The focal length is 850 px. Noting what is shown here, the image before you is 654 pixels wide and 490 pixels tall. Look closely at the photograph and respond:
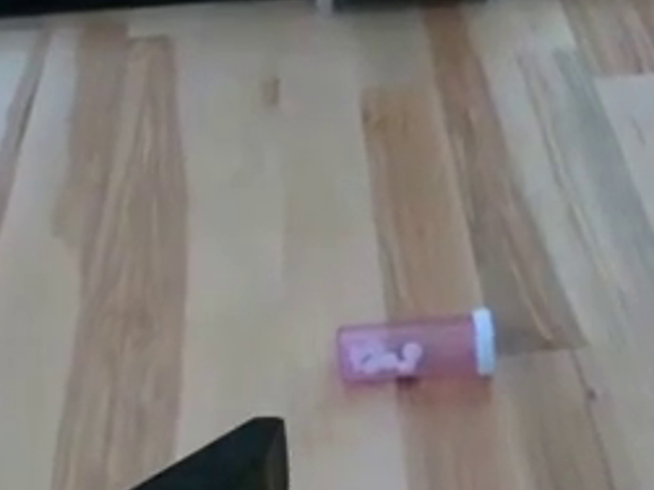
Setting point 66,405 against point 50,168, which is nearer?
point 66,405

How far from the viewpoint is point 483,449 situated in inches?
12.67

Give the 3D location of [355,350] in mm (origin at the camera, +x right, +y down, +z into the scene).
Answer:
(12, 43, 342)

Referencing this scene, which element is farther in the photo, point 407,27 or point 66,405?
point 407,27

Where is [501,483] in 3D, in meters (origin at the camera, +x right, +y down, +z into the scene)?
(0.066, 0.090, 0.311)

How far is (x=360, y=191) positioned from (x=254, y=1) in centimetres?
19.7

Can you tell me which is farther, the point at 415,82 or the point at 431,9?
the point at 431,9

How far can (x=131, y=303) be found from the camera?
0.393 meters

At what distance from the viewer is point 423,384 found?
34.5 centimetres

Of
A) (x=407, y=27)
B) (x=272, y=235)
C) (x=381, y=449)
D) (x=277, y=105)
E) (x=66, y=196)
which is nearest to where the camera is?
(x=381, y=449)

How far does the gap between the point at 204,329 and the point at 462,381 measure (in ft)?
0.377

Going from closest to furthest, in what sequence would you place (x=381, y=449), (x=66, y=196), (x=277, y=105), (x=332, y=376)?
(x=381, y=449)
(x=332, y=376)
(x=66, y=196)
(x=277, y=105)

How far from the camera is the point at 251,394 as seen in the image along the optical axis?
1.153 ft

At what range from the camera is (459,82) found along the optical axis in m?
0.484

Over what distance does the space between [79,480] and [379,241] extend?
0.548ft

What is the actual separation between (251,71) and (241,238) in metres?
0.135

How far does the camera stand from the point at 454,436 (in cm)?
32.7

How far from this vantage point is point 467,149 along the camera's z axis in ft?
1.456

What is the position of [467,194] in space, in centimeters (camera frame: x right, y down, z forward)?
(7.1, -2.5, 42.0)

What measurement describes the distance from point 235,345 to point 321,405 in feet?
0.163

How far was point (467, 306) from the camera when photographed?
0.371 m

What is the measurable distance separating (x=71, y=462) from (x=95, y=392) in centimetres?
3.3

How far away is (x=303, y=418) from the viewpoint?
341 millimetres
